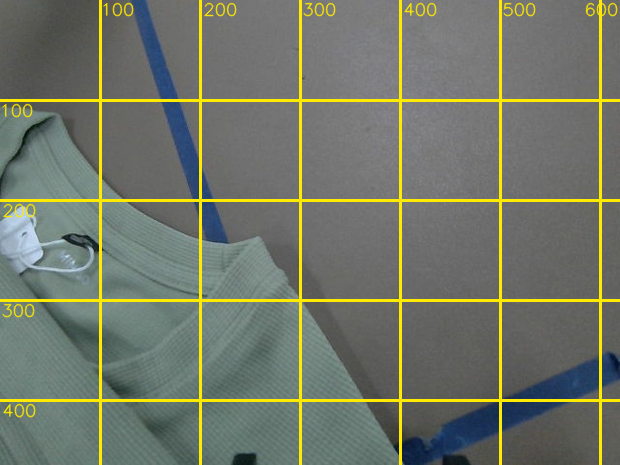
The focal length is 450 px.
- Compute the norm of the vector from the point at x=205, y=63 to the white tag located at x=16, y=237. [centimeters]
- 14.5 cm
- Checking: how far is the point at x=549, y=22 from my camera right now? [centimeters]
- 22.4 cm
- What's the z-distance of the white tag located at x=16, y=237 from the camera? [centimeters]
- 24.8 cm
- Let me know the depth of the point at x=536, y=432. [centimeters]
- 16.3 cm
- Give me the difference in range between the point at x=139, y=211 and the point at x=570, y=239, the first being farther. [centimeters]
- 5.1 cm
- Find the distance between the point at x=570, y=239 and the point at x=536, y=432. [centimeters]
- 7.8 cm
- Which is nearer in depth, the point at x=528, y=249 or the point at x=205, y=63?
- the point at x=528, y=249
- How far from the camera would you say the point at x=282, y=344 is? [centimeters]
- 19.4 cm
